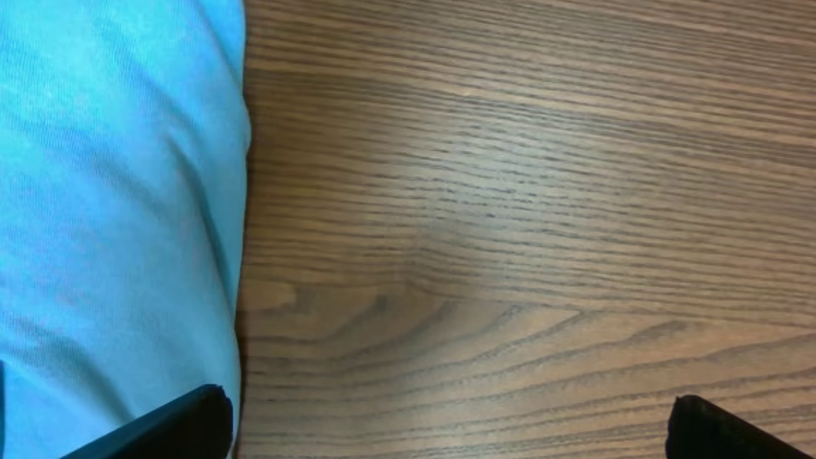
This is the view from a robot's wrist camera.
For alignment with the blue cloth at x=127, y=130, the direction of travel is left.
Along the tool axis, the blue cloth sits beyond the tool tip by 9.9 cm.
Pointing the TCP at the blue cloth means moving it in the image up.
